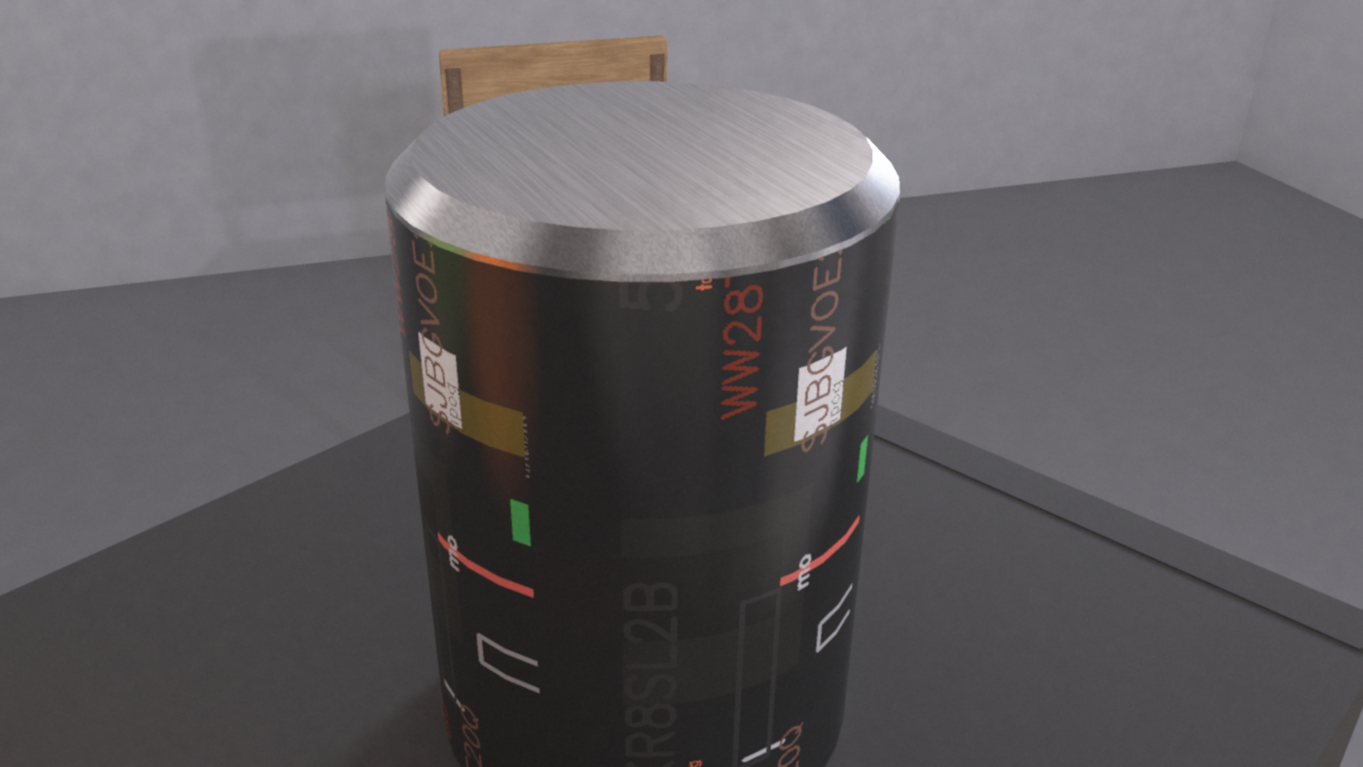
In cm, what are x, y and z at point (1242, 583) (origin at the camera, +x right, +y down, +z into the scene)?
(12.2, 4.3, 26.2)

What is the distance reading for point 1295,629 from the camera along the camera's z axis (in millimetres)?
250

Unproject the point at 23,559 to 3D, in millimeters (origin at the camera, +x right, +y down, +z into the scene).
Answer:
(-1212, 324, 2219)

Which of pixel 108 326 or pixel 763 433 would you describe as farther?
pixel 108 326

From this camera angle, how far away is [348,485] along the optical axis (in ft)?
0.954

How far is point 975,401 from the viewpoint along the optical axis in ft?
9.092

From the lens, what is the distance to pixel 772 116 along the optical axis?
0.611 feet

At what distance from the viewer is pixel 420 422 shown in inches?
6.92

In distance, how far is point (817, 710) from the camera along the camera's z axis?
197 millimetres

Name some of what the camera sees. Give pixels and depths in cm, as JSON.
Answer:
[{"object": "can", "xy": [643, 418], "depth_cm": 15.3}]

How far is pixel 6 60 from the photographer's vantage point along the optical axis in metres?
2.921

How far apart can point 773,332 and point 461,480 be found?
50mm

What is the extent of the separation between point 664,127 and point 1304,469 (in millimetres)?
2711

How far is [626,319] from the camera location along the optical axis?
0.480ft

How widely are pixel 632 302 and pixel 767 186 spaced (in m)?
0.027

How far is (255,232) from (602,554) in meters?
3.380

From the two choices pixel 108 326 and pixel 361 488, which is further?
pixel 108 326

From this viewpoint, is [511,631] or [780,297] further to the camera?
[511,631]
